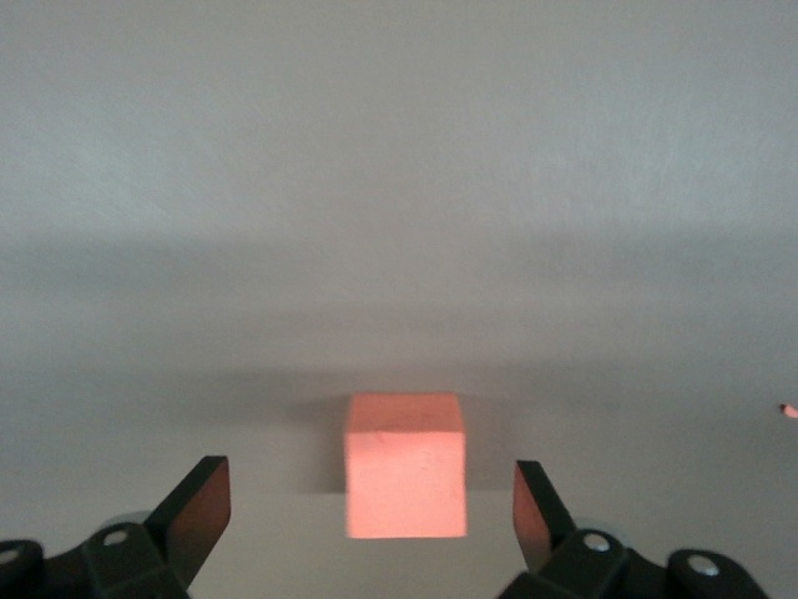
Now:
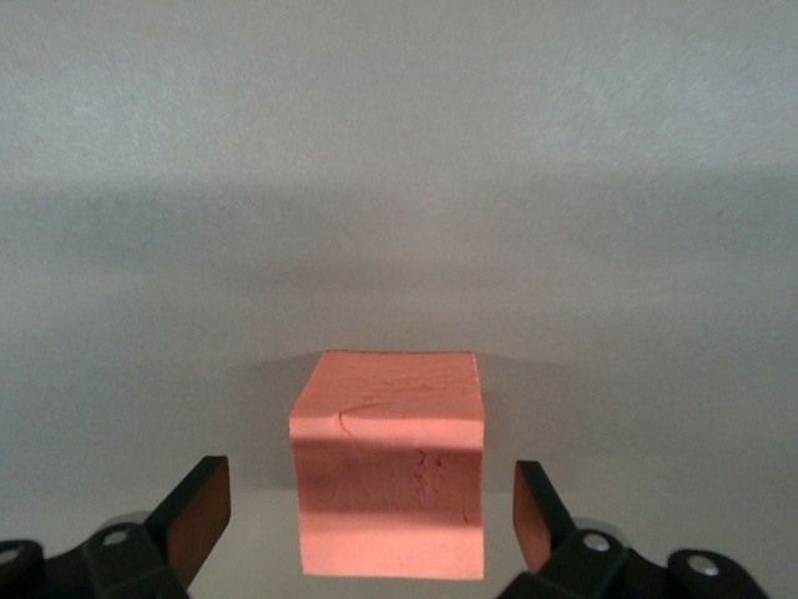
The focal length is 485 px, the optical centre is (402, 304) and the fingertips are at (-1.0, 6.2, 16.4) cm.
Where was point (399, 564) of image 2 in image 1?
[412, 528]
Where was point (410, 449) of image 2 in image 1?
[420, 451]
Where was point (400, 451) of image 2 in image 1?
[414, 452]
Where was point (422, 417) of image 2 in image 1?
[427, 431]
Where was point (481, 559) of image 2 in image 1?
[464, 523]
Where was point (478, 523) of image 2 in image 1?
[462, 498]
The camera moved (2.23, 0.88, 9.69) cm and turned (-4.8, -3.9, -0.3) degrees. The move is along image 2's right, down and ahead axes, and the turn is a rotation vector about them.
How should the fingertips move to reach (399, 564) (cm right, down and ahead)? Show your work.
Same point in image 1: (412, 528)
Lens distortion: small
Corrected for the turn = (412, 528) rotated by (4.8, 3.9, 0.3) degrees = (443, 481)
Disparity in y = 481 - 564 = -83 px
Pixels from centre = 481 - 304 = 177 px
Depth = (focal length × move down - pixels from centre × move ahead) / disparity = (485 × 0.88 - 177 × 9.69) / (-83) = (426.8 - 1715.13) / (-83) = -1288.33 / (-83) = 15.5 cm
Right of the camera = (x - centre x) × depth / focal length = (399 - 402) × 15.5 / 485 = -0.1 cm
Down from the camera = (y - centre y) × depth / focal length = (564 - 304) × 15.5 / 485 = 8.3 cm
Offset = (right, down, depth) - fingertips = (-0.1, 8.3, 15.5) - (-1.0, 6.2, 16.4) = (0.9, 2.1, -0.9) cm
Would closing now pinch that exact spot? no
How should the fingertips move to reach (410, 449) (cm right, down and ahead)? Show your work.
Same point in image 1: (420, 451)
Lens distortion: small
Corrected for the turn = (420, 451) rotated by (4.8, 3.9, 0.3) degrees = (452, 408)
Disparity in x = 452 - 410 = 42 px
Pixels from centre = 452 - 402 = 50 px
Depth = (focal length × move right - pixels from centre × move ahead) / disparity = (485 × 2.23 - 50 × 9.69) / 42 = (1081.55 - 484.5) / 42 = 597.05 / 42 = 14.2 cm
Right of the camera = (x - centre x) × depth / focal length = (410 - 402) × 14.2 / 485 = 0.2 cm
Down from the camera = (y - centre y) × depth / focal length = (449 - 304) × 14.2 / 485 = 4.2 cm
Offset = (right, down, depth) - fingertips = (0.2, 4.2, 14.2) - (-1.0, 6.2, 16.4) = (1.2, -2.0, -2.2) cm
Would closing now pinch that exact spot? no
